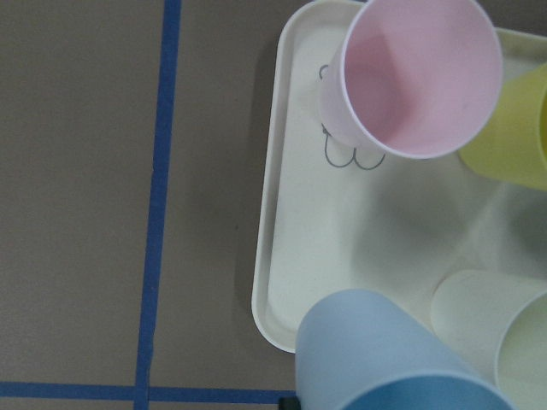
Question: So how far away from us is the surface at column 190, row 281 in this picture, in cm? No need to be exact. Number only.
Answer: 26

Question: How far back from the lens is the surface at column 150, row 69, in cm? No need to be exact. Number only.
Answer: 24

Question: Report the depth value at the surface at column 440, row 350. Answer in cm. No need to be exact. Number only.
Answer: 16

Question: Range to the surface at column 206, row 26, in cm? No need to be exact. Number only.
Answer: 24

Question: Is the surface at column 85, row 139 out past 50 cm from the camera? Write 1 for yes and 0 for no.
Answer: 0

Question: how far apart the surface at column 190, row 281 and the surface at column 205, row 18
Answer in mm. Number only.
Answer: 164

